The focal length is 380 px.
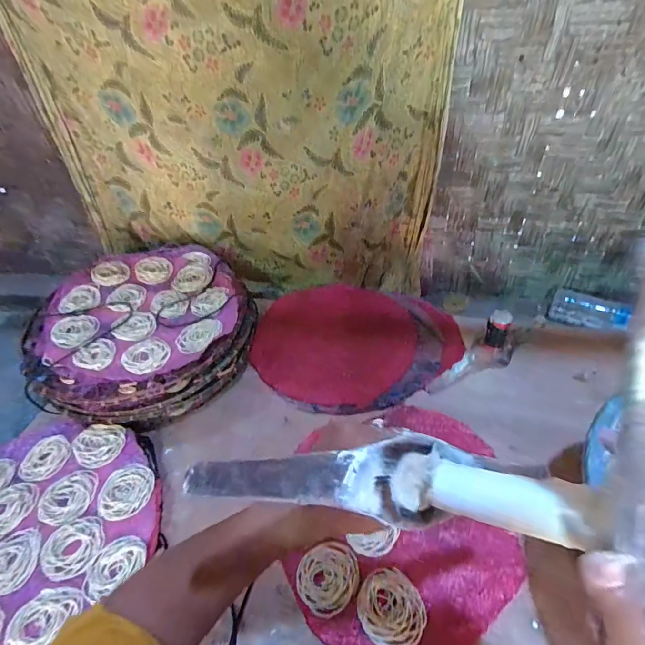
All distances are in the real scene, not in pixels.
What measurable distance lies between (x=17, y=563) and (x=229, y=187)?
2.376 ft

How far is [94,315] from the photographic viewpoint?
29.06 inches

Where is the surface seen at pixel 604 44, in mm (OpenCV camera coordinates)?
(467, -462, 637)

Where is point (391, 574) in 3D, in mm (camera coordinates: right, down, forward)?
(88, 323, 493)

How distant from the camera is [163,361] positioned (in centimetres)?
64.6

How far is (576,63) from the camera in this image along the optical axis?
0.66 meters

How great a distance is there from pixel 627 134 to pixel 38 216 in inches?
60.43

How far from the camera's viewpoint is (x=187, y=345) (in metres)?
0.67

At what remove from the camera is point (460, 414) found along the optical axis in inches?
25.96

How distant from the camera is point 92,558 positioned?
526mm

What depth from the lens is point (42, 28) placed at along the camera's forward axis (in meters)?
0.69

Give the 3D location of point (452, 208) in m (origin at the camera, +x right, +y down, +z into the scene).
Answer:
(0.306, -0.267, 0.901)

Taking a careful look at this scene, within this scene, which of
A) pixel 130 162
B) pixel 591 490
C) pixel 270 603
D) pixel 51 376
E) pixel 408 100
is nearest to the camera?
pixel 591 490

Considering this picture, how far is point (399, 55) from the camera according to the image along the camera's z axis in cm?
64.9

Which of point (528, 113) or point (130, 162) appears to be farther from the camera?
point (130, 162)

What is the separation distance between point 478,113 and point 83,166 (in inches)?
34.29

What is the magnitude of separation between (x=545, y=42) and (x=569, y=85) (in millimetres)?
89

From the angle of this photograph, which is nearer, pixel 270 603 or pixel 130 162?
pixel 270 603

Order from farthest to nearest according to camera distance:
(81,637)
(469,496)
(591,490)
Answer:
1. (81,637)
2. (469,496)
3. (591,490)

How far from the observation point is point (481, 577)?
48.2 cm

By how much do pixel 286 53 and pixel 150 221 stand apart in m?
0.50

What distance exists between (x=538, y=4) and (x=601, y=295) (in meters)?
0.65
